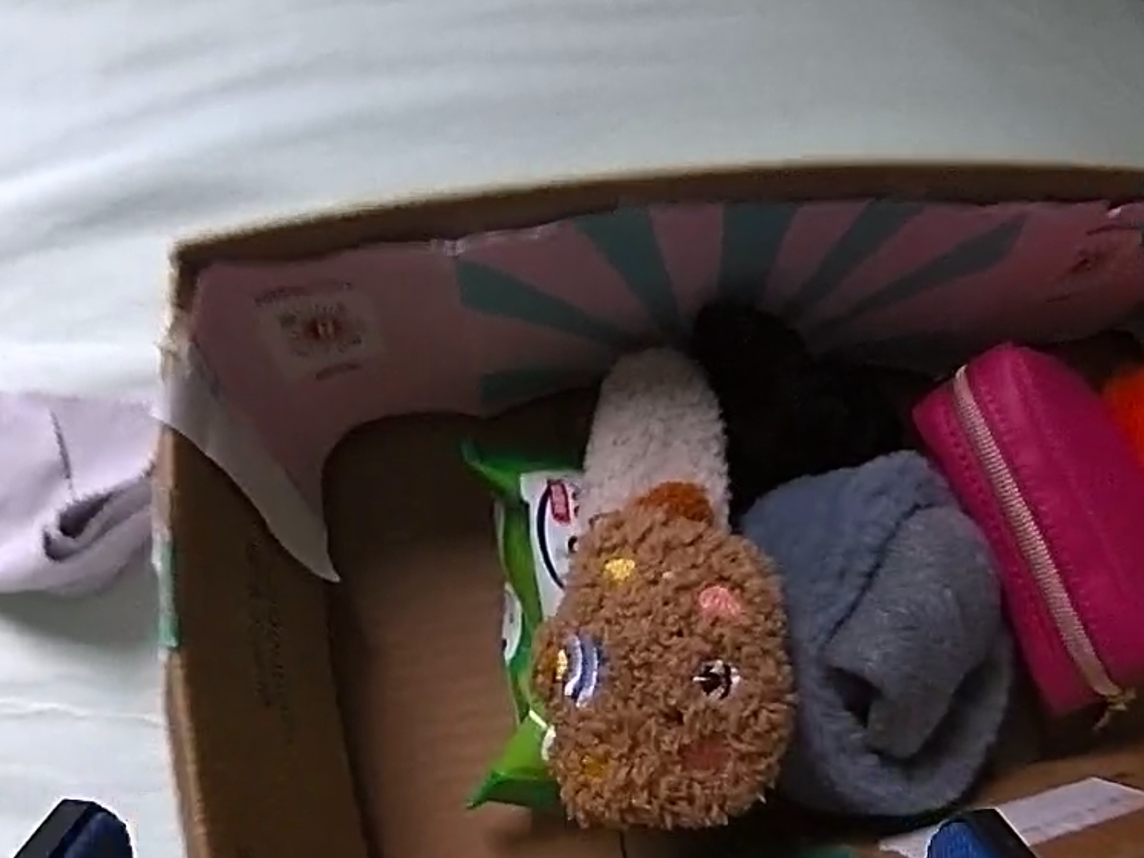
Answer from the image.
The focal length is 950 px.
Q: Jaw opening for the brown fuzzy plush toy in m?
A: Approx. 0.046m
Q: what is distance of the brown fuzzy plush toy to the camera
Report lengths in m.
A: Approx. 0.183m
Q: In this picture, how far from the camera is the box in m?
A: Approx. 0.272m
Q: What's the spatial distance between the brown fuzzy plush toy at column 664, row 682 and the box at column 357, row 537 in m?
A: Approx. 0.121m
